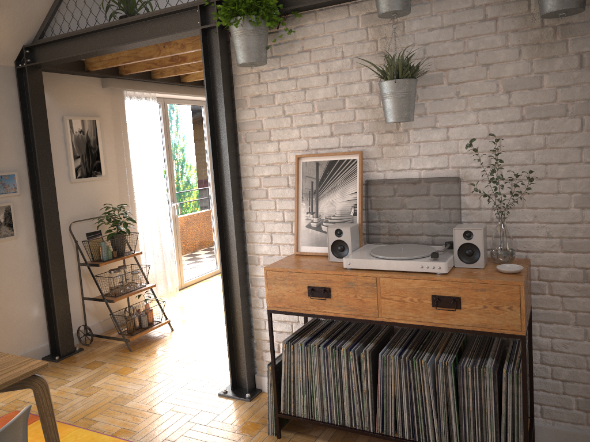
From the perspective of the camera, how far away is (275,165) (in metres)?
3.12

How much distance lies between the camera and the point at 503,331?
7.14 ft

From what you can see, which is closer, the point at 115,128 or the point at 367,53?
the point at 367,53

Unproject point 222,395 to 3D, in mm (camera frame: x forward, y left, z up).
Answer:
(3334, 476, -1284)

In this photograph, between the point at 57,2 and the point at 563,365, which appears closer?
the point at 563,365

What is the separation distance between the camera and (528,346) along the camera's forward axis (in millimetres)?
2517

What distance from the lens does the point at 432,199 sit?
2.68 m

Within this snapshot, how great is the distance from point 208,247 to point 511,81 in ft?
15.7

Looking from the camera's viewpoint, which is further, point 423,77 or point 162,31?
point 162,31

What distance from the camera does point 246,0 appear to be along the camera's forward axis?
2.73m

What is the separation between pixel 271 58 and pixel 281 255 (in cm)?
120

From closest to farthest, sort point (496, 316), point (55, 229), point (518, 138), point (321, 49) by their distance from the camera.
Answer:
1. point (496, 316)
2. point (518, 138)
3. point (321, 49)
4. point (55, 229)

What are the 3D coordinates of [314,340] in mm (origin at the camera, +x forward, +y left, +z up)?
(2698, -102, -746)

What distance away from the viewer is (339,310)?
2527mm

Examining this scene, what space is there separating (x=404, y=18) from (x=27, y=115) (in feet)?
10.1

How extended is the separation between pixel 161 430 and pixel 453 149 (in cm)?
229

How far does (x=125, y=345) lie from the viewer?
4.37 metres

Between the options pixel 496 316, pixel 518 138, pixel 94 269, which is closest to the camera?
pixel 496 316

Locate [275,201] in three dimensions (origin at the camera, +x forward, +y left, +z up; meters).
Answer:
(3.16, 0.12, -0.01)

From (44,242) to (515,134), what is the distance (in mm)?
3621

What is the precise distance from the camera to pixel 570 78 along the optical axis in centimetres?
234

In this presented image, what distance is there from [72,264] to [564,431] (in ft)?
12.7

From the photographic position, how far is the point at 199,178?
6.40m
